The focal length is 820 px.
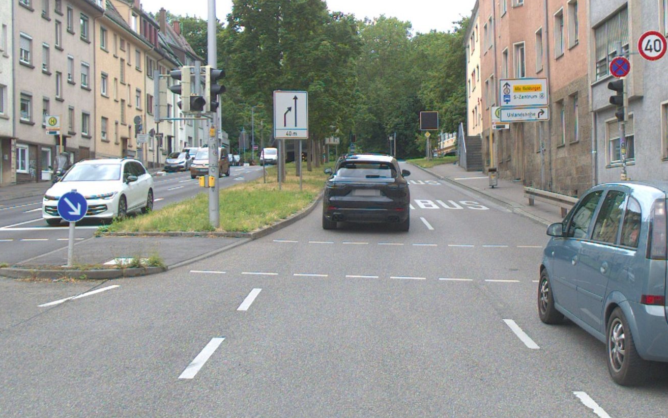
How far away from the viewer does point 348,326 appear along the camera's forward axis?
28.3ft

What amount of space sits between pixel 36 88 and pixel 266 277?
125 feet

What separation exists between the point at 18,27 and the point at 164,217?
29930 mm

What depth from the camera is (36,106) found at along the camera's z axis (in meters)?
45.9

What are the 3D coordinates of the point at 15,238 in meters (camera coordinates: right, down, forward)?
(-6.31, 0.55, 16.69)

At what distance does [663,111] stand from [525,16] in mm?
16139

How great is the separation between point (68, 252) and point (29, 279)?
253 cm

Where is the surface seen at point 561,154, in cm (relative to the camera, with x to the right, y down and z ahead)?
(808, -186, 2877)

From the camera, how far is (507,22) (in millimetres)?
35315

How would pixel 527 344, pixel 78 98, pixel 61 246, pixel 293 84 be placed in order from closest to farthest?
pixel 527 344 → pixel 61 246 → pixel 293 84 → pixel 78 98

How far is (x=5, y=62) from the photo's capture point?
42074mm

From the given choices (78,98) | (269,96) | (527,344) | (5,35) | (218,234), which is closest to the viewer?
(527,344)

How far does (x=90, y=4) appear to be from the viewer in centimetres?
5335

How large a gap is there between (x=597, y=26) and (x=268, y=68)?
13107 millimetres

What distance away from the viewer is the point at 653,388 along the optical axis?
5893 mm

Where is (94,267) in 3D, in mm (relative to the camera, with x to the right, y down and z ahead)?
(-3319, 765, 11674)

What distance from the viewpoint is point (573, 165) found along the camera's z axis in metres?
27.1

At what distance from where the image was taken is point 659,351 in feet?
19.2

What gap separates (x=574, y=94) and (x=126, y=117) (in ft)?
142

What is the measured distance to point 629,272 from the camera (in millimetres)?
6450

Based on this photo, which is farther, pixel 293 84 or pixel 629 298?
pixel 293 84

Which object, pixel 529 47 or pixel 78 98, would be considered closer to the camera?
pixel 529 47

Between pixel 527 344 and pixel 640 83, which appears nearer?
pixel 527 344
